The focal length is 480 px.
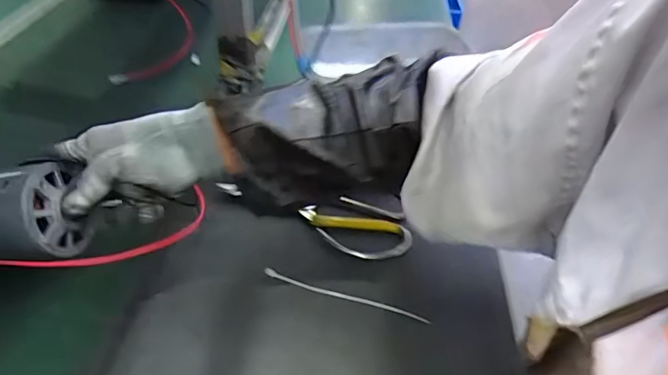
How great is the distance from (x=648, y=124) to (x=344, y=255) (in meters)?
0.295

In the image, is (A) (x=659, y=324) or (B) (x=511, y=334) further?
(B) (x=511, y=334)

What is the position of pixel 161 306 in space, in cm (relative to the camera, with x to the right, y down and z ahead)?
(-14.8, 10.2, 40.1)

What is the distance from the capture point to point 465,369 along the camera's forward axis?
36.9cm

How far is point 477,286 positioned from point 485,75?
19.2cm

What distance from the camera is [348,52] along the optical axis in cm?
71.4

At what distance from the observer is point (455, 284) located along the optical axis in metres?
0.432

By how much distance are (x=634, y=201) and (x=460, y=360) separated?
214 millimetres

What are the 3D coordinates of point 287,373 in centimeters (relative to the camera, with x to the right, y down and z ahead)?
(-3.7, 14.8, 37.3)

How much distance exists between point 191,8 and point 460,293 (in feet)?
2.552

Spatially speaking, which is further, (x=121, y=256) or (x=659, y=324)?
(x=121, y=256)

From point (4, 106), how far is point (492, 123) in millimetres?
662

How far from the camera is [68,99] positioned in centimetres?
68.1

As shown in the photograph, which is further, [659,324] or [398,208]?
[398,208]

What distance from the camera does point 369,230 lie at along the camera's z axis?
19.08 inches

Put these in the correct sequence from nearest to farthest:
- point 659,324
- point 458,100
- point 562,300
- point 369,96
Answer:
point 659,324 → point 562,300 → point 458,100 → point 369,96

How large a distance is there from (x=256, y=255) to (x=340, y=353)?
0.404ft

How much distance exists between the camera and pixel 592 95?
0.221 metres

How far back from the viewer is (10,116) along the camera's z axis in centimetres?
62.3

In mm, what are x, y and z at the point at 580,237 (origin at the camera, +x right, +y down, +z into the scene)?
(118, 24, 235)

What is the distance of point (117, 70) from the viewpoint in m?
0.904

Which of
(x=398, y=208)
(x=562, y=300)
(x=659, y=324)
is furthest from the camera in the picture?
(x=398, y=208)

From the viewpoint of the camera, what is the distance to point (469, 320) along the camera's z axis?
40.3cm
